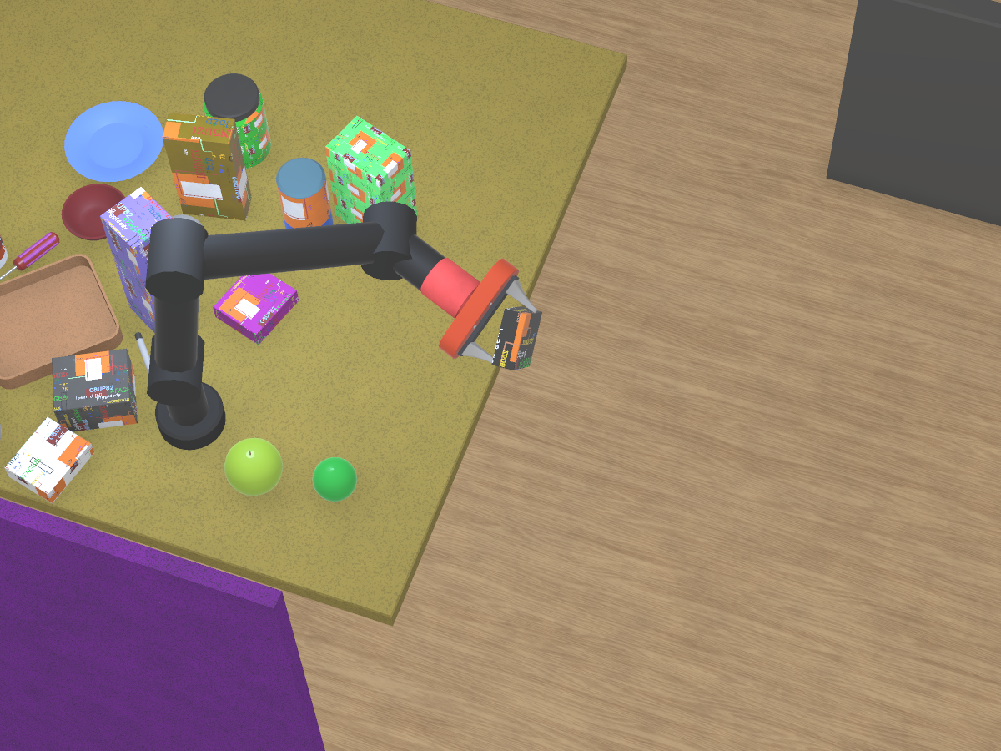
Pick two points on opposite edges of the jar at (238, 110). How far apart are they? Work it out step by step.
Real span ~ 12.7 cm
Edges: (215, 79), (269, 150)
Span in the image = sqrt((269 - 215)**2 + (150 - 79)**2) = 89 px
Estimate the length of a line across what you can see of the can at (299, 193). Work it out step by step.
Real span ~ 6.4 cm
Edges: (279, 197), (327, 189)
Span in the image = sqrt((327 - 279)**2 + (197 - 189)**2) = 49 px
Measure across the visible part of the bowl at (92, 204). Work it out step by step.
Real span ~ 8.1 cm
Edges: (78, 236), (102, 183)
Span in the image = sqrt((102 - 78)**2 + (236 - 183)**2) = 58 px
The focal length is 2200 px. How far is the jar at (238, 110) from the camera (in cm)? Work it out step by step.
Depth = focal length * real span / span in the image = 2200 * 12.7 / 89 = 313.9 cm
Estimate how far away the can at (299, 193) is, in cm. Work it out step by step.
Depth = focal length * real span / span in the image = 2200 * 6.4 / 49 = 287.3 cm
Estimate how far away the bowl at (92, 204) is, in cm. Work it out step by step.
Depth = focal length * real span / span in the image = 2200 * 8.1 / 58 = 307.2 cm
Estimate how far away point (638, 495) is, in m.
3.701
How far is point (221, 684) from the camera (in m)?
2.418
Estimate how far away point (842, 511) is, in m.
3.676
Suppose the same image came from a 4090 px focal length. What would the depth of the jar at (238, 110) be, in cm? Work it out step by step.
Depth = focal length * real span / span in the image = 4090 * 12.7 / 89 = 583.6 cm
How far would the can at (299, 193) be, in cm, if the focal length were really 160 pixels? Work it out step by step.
Depth = focal length * real span / span in the image = 160 * 6.4 / 49 = 20.9 cm
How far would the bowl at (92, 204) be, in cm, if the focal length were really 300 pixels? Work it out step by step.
Depth = focal length * real span / span in the image = 300 * 8.1 / 58 = 41.9 cm
